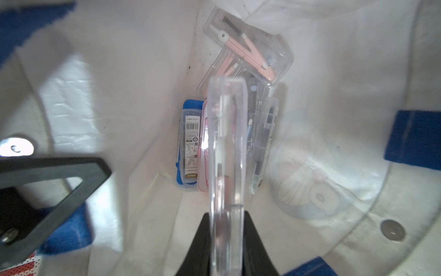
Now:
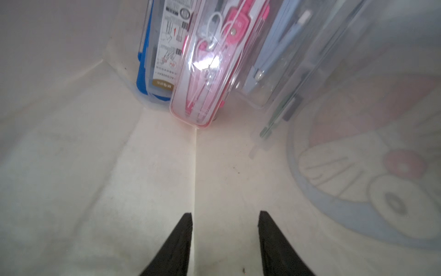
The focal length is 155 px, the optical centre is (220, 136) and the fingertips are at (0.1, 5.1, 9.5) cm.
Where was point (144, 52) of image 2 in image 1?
[178, 162]
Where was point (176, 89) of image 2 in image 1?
[198, 175]
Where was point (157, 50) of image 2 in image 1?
[185, 159]
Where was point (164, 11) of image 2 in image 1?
[185, 142]
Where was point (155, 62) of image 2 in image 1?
[185, 165]
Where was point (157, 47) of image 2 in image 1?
[184, 158]
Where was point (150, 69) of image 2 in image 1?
[182, 170]
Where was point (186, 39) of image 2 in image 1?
[199, 149]
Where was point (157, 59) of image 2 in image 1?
[186, 163]
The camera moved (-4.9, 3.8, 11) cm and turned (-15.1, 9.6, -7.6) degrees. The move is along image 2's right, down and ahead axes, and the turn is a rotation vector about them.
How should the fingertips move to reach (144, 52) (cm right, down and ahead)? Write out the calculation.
Same point in image 1: (178, 162)
Lens distortion: small, but non-square pixels can throw off triangulation
Depth ≈ 15.7 cm
Right of the camera ≈ -7.7 cm
Down from the camera ≈ -8.0 cm
Offset = (right, down, depth) - fingertips = (-7.7, -8.0, 15.7) - (0.1, 5.1, 9.5) = (-7.8, -13.1, 6.2) cm
Between the fingers? no
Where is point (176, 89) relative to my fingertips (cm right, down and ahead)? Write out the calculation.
Same point in image 1: (198, 175)
Lens distortion: small, but non-square pixels can throw off triangulation
Depth ≈ 15.9 cm
Right of the camera ≈ -4.6 cm
Down from the camera ≈ -4.5 cm
Offset = (right, down, depth) - fingertips = (-4.6, -4.5, 15.9) - (0.1, 5.1, 9.5) = (-4.7, -9.6, 6.4) cm
Between the fingers? no
